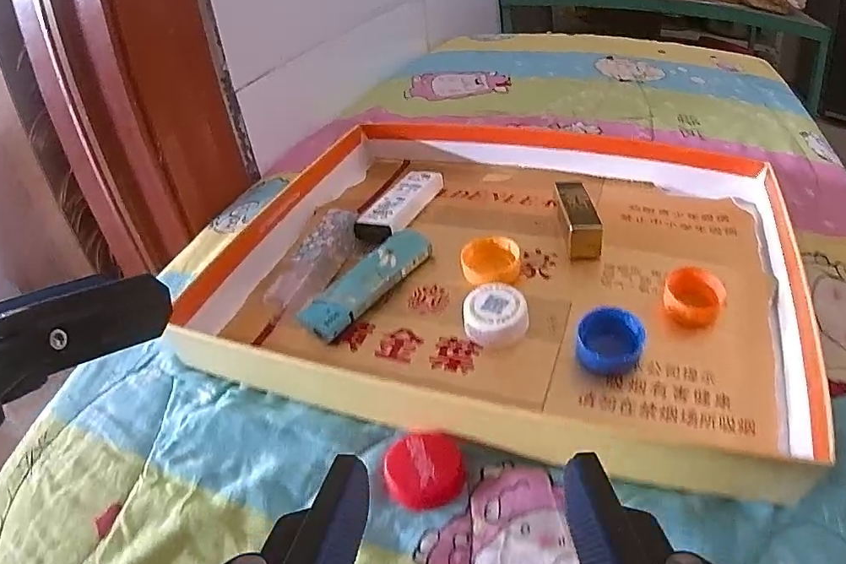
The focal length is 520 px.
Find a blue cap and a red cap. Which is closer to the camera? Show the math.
Blue cap: pixel (609, 342), depth ≈ 22.8 cm
Red cap: pixel (421, 468), depth ≈ 18.6 cm
Depths: 18.6 < 22.8
Closer: red cap
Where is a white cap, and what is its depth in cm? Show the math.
Pixel: (496, 316)
Edges: (464, 320), (527, 308)
Apparent size = √((527 - 464)² + (320 - 308)²) = 64 px
True size ≈ 3.0 cm
Depth = focal length × true size / apparent size = 520 × 3.0 / 64 = 24.4 cm
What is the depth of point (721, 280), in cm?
25.3
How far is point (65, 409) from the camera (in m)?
0.233
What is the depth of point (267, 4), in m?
0.366
